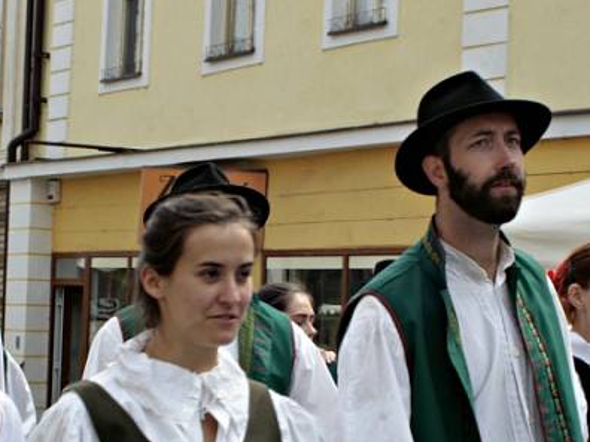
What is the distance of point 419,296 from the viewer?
3.26 meters

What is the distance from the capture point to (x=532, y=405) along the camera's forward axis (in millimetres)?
3310

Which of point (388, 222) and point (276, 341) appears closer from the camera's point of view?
point (276, 341)

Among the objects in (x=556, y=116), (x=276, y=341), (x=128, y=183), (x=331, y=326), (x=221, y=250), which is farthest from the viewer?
(x=128, y=183)

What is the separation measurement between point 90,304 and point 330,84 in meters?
5.09

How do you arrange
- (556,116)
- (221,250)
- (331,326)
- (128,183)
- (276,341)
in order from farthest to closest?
(128,183), (331,326), (556,116), (276,341), (221,250)

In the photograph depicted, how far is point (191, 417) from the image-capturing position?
2.89 m

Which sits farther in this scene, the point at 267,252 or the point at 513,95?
the point at 267,252

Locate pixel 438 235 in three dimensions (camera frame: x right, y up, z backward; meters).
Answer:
(0.34, -0.04, -3.41)

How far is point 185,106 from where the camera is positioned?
15937 mm

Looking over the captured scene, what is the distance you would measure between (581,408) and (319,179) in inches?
421

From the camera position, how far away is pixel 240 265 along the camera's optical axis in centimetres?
295

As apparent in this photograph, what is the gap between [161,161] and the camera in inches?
630

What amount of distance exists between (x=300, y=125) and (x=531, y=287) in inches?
432

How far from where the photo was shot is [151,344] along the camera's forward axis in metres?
3.00

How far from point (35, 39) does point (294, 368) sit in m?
14.5

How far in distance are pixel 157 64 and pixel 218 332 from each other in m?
13.7

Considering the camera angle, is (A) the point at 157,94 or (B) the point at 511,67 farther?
(A) the point at 157,94

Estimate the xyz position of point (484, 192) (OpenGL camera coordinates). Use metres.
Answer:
(0.44, 0.07, -3.30)

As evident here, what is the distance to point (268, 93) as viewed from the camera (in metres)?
14.8

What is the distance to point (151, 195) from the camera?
10066 millimetres

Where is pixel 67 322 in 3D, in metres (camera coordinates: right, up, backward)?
(-2.89, -1.29, -18.37)

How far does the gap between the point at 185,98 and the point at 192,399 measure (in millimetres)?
13200
